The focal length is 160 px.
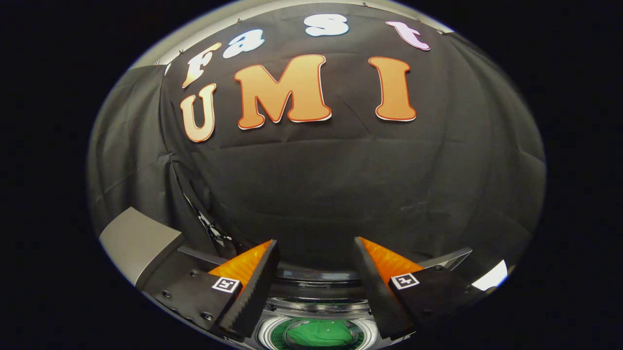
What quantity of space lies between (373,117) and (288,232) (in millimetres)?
729

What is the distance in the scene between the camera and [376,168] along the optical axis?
0.580m

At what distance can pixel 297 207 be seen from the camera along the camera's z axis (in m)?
0.715

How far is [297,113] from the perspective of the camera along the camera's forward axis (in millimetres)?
544

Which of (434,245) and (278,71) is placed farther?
(434,245)

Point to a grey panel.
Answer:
[137, 240]

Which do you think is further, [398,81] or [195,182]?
[195,182]

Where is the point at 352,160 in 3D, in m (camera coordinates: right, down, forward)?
(0.136, -0.093, 0.585)

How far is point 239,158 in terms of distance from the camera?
669 millimetres

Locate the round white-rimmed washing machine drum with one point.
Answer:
[269, 330]

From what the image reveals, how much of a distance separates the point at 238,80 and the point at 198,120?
0.334 m

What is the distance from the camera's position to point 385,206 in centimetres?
63.7

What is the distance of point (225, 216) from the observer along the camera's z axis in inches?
34.85

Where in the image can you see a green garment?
(319,334)

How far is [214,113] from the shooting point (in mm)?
587

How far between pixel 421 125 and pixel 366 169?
1.014ft

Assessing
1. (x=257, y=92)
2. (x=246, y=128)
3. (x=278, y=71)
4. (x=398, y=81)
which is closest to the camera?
(x=398, y=81)

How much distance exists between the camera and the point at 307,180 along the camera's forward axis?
0.650 metres

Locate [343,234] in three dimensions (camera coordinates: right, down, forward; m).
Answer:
(0.137, 0.297, 0.734)

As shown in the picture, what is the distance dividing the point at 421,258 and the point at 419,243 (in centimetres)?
19.3
